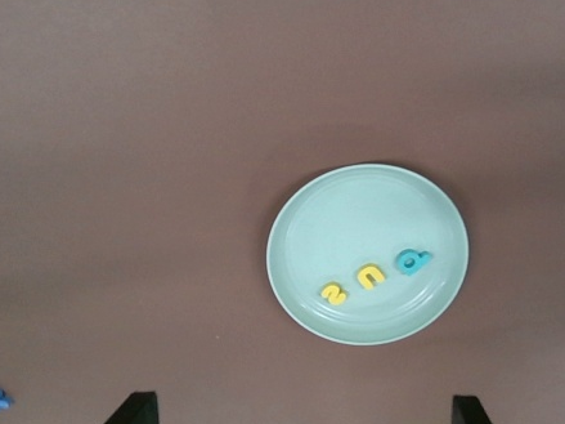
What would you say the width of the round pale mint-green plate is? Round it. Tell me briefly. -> Something like 8 in.
